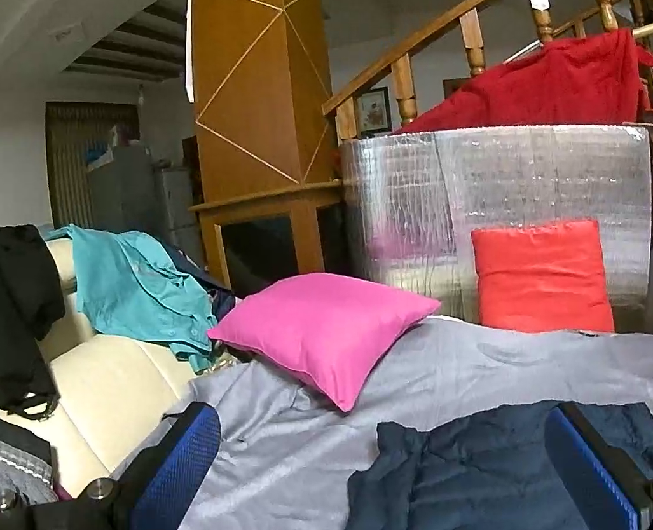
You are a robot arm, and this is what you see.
**Question:** Give me the range from the camera to the spot at 450,427. No need to be exact. Spell it out.
**Answer:** fifty centimetres

**Question:** Does the spot at 569,332 lie farther from the camera than the spot at 545,504? Reply YES or NO.
**Answer:** YES

**Question:** Pick the farther one: the spot at 383,221 or the spot at 398,358.
**Answer:** the spot at 383,221

**Question:** Identify the one closer to the camera: the spot at 120,5 or the spot at 599,513.
**Answer:** the spot at 599,513

**Question:** The spot at 398,358 to the spot at 383,221, how far? No need to be exact. Spell it out.
**Answer:** fifty-five centimetres

